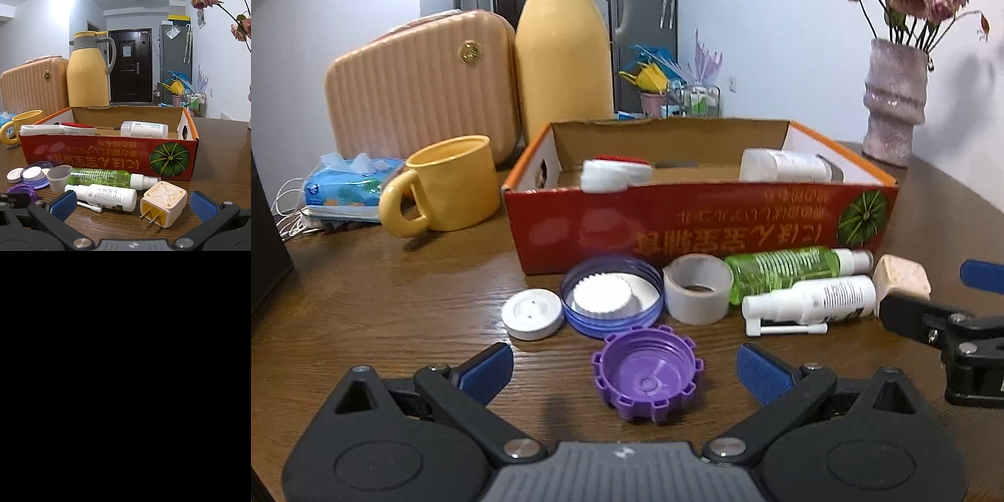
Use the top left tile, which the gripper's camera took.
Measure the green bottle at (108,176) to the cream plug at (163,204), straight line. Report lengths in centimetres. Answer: Straight-line distance, the green bottle at (108,176) to the cream plug at (163,204): 8.8 centimetres.
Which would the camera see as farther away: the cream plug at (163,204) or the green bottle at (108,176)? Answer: Of the two, the cream plug at (163,204) and the green bottle at (108,176), the farther is the green bottle.
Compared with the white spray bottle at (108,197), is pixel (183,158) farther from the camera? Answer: Yes.
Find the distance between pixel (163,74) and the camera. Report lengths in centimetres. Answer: Pixel (163,74) appears at a camera distance of 289.1 centimetres.
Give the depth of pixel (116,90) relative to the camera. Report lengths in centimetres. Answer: Measured from the camera, pixel (116,90) is 481.1 centimetres away.
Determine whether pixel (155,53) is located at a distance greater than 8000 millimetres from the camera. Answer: No.
